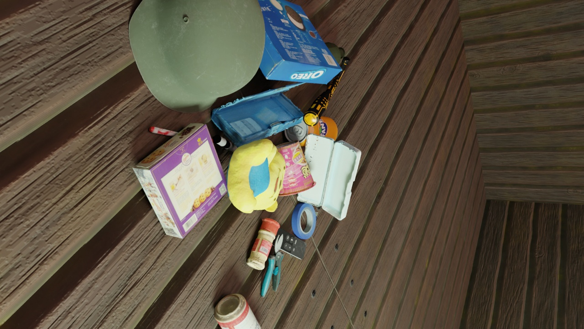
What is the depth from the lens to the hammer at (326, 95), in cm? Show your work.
Edges: (349, 59), (305, 123)
Physical size parallel to the image plane ≈ 19.5 cm
Apparent size = √((349 − 305)² + (123 − 59)²) = 78 px
Focal length ≈ 420 px
Distance = focal length × physical size ÷ apparent size = 420 × 19.5 ÷ 78 = 105.0 cm
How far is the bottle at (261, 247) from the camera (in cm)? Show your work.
Edges: (272, 219), (253, 268)
Physical size parallel to the image plane ≈ 11.6 cm
Apparent size = √((272 − 253)² + (268 − 219)²) = 53 px
Distance = focal length × physical size ÷ apparent size = 420 × 11.6 ÷ 53 = 91.9 cm
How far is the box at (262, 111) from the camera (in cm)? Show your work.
Edges: (211, 112), (302, 84)
Physical size parallel to the image plane ≈ 19.5 cm
Apparent size = √((302 − 211)² + (112 − 84)²) = 95 px
Distance = focal length × physical size ÷ apparent size = 420 × 19.5 ÷ 95 = 86.2 cm
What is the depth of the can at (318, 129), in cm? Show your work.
Edges: (285, 137), (337, 126)
Physical size parallel to the image plane ≈ 13.2 cm
Apparent size = √((337 − 285)² + (137 − 126)²) = 53 px
Distance = focal length × physical size ÷ apparent size = 420 × 13.2 ÷ 53 = 104.6 cm
